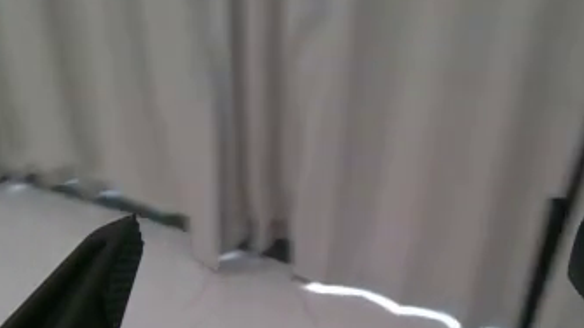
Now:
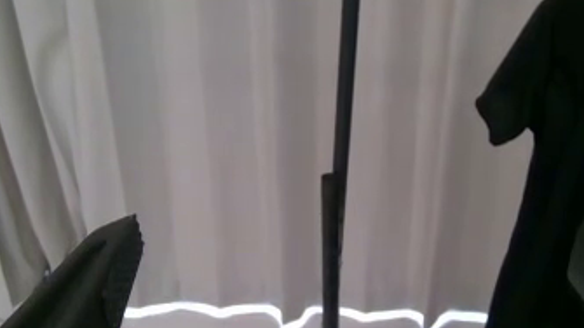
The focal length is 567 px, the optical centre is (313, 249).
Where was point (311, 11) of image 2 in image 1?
[571, 23]
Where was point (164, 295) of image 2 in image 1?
[349, 278]
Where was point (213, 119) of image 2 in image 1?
[440, 119]
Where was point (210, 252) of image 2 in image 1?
[404, 248]
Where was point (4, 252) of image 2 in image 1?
[223, 205]
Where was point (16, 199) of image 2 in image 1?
[244, 161]
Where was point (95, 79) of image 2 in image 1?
[337, 63]
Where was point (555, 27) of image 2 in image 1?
out of view
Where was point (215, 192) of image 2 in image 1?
[423, 192]
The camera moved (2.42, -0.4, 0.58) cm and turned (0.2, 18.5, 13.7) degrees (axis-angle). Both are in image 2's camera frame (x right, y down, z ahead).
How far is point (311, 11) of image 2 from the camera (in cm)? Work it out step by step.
Match in image 1: (571, 23)
Lens distortion: small
With the camera's turn undone = (571, 23) rotated by (-0.2, -18.5, -13.7) degrees = (319, 12)
Disparity in x = 319 - 311 = 8 px, too small to triangulate
Depth by eye ≈ 131.1 cm
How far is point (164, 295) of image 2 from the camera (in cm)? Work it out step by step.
Match in image 1: (349, 278)
Lens distortion: small
With the camera's turn undone = (349, 278) rotated by (-0.2, -18.5, -13.7) degrees = (171, 294)
Disparity in x = 171 - 164 = 7 px, too small to triangulate
Depth by eye ≈ 173.7 cm
